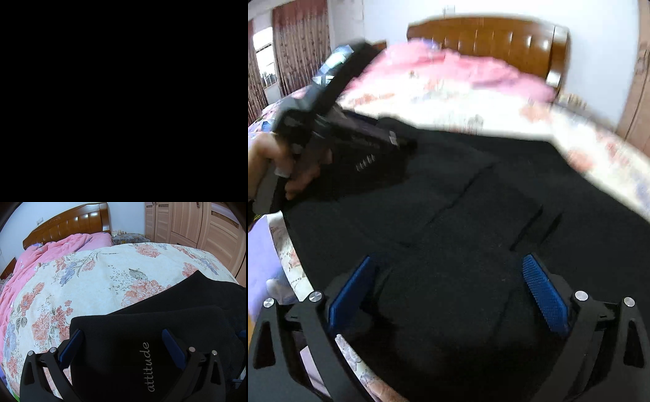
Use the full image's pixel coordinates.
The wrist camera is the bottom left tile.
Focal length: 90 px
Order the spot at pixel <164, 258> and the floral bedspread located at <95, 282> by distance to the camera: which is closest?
The floral bedspread located at <95, 282>.

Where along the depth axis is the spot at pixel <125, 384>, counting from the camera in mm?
71 mm.

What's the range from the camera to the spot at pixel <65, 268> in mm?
279 mm.

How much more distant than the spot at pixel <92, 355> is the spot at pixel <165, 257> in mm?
176 mm.

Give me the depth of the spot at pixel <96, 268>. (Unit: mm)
246 mm.

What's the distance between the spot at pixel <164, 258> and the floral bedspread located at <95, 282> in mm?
225 mm.

